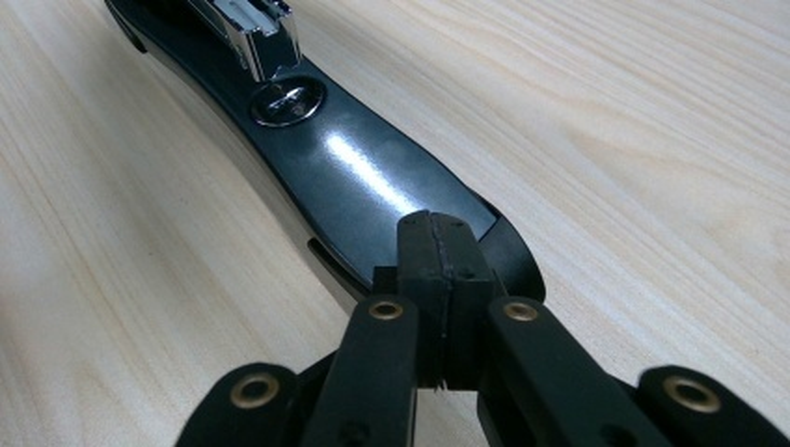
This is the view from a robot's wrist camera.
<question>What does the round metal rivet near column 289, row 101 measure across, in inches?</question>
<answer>roughly 1.0 inches</answer>
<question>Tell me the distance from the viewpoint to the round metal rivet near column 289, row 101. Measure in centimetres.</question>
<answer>Roughly 14.3 centimetres from the viewpoint.</answer>
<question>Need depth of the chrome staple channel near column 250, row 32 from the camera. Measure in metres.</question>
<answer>About 0.121 metres.</answer>
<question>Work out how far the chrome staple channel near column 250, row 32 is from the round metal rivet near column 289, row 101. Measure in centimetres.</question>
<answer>Looks like 2.7 centimetres.</answer>
